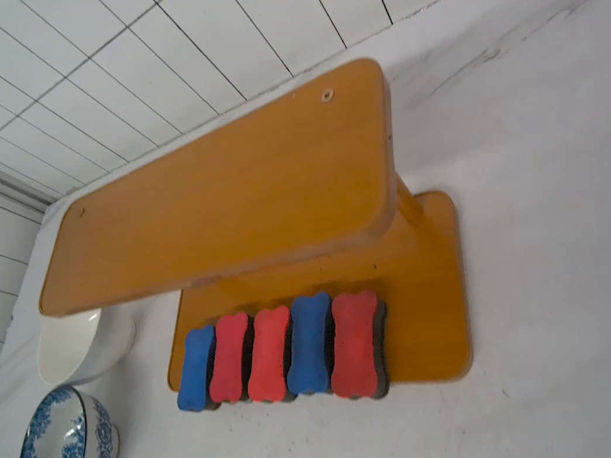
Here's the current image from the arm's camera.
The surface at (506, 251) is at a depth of 27.1 cm.
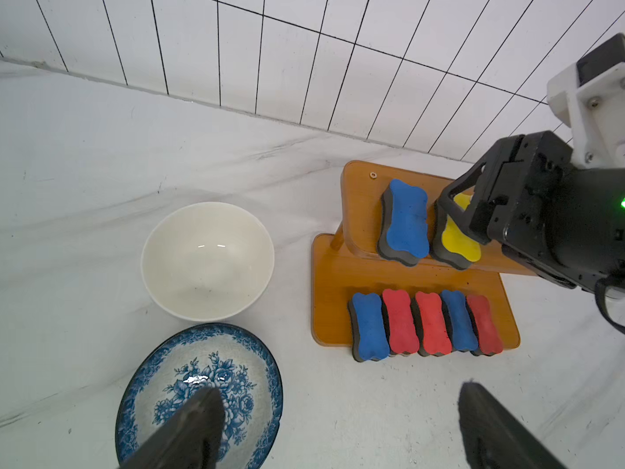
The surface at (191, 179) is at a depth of 39.6 cm.
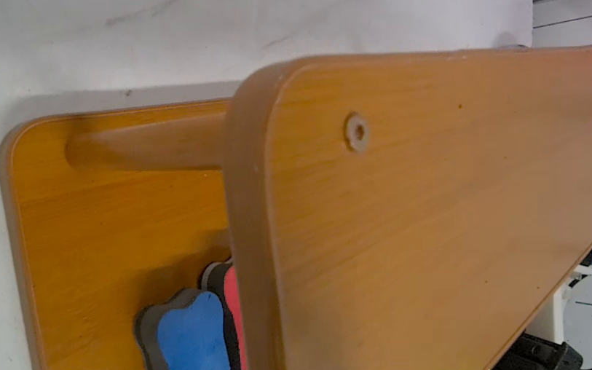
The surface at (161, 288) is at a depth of 22.9 cm.
